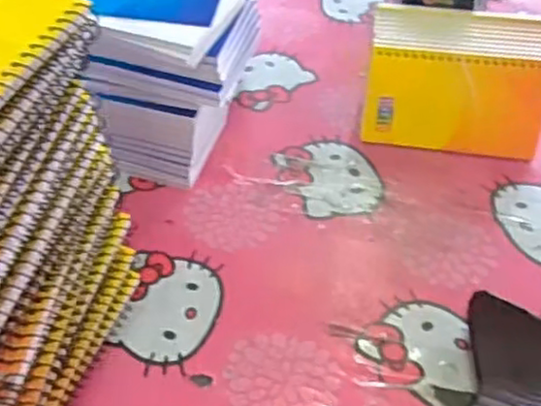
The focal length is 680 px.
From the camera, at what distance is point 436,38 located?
0.529m

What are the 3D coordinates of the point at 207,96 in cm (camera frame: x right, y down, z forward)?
(-4.3, -7.2, 45.2)

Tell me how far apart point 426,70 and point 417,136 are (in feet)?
0.176

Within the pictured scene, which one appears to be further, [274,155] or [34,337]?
[274,155]

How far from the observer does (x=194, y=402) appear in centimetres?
40.6

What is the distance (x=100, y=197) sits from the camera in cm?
35.5

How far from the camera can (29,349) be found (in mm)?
306

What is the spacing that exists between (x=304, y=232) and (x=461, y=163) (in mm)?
144

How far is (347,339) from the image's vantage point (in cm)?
43.7

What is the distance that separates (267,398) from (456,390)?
4.35 inches

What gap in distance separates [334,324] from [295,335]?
0.085 ft

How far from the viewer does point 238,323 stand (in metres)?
0.441

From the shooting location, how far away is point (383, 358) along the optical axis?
1.417 ft

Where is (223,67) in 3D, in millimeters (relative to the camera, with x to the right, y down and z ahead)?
(-32, -90, 444)

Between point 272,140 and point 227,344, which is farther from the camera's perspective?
point 272,140

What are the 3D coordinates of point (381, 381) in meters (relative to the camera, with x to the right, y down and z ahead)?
(0.064, 0.104, 0.422)

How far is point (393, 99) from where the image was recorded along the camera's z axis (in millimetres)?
536

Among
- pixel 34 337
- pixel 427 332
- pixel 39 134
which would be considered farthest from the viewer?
pixel 427 332

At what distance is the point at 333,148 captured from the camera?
1.807 ft

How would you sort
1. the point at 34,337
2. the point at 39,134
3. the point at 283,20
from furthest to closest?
the point at 283,20
the point at 34,337
the point at 39,134

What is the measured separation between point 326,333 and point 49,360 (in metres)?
0.179

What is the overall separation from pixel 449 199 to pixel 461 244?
0.139 feet

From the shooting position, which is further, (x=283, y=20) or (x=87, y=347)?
(x=283, y=20)
